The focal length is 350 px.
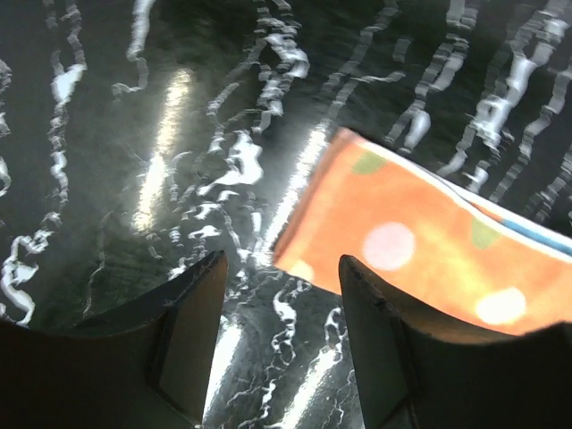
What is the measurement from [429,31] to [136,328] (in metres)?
0.25

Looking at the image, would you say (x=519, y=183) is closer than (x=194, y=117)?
No

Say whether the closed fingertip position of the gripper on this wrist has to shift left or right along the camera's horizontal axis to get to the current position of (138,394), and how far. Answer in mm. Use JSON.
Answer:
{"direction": "left", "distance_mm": 26}

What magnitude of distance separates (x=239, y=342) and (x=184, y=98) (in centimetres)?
21.9

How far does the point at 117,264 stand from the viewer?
0.28 m

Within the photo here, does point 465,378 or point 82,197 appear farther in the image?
point 82,197

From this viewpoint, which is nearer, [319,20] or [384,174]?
[319,20]

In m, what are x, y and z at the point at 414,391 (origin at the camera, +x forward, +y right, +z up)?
(0.066, 0.024, -0.033)

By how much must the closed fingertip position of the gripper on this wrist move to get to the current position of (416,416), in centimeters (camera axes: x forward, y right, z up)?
(-7.9, 2.8, -2.1)

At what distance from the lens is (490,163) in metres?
0.27

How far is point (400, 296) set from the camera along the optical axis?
0.319ft

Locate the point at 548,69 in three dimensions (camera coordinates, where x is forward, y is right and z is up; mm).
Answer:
(246, 186, 106)

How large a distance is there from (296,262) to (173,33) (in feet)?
0.59

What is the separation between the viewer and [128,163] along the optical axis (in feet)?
0.81

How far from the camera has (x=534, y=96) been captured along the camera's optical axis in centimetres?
25.3

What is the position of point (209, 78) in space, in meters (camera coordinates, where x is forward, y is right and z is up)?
(0.229, -0.051, 0.092)

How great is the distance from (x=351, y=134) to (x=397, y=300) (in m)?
0.18

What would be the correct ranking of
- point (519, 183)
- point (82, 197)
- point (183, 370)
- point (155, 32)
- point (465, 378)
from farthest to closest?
1. point (519, 183)
2. point (82, 197)
3. point (155, 32)
4. point (183, 370)
5. point (465, 378)

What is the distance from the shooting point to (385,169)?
0.26 m

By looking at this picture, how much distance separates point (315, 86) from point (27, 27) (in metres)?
0.18

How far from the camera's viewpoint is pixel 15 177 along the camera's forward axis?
0.24 m

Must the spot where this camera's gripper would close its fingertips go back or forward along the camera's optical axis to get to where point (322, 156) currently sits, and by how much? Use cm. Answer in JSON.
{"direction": "forward", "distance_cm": 10.8}

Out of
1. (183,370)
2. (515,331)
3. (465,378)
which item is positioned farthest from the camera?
(515,331)

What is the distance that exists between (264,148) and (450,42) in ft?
0.48

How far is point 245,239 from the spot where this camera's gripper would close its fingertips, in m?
0.14

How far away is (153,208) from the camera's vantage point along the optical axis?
0.864 feet

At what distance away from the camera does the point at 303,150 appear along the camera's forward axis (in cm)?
25.5
